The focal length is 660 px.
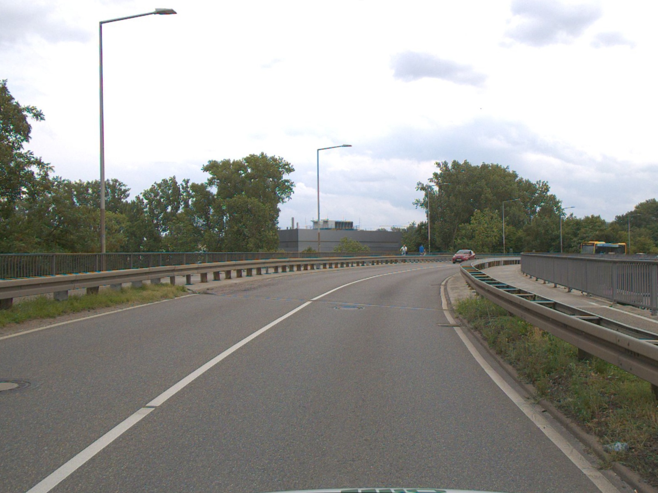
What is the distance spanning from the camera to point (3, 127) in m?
23.7

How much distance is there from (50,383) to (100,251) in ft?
55.4

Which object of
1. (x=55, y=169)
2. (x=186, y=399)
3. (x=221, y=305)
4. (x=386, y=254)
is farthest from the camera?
(x=386, y=254)

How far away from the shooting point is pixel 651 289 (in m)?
12.6

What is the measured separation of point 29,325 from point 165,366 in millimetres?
4388

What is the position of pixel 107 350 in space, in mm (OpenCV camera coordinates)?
(-3140, 1412, 9585)

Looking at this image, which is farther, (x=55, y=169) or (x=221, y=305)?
(x=55, y=169)

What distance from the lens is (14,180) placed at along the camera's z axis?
68.2 feet

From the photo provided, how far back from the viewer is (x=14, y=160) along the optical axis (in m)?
20.8

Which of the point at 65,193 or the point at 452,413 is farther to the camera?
the point at 65,193

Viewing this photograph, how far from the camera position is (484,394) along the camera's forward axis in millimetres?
7080

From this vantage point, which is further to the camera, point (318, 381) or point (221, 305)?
point (221, 305)

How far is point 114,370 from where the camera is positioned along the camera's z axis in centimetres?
809

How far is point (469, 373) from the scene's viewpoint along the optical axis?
828 cm

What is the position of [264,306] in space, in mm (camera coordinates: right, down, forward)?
(-1551, 1389, 16172)

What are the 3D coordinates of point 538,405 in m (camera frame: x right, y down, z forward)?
(2.10, 1.52, 6.59)

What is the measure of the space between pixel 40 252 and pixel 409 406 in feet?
57.0

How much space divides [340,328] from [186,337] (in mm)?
2993

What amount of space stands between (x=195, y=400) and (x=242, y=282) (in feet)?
57.3

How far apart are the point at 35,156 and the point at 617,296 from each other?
671 inches

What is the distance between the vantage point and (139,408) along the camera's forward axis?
6323 mm

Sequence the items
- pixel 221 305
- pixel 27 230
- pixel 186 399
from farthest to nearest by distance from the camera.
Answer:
1. pixel 27 230
2. pixel 221 305
3. pixel 186 399

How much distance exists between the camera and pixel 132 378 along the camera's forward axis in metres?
7.66
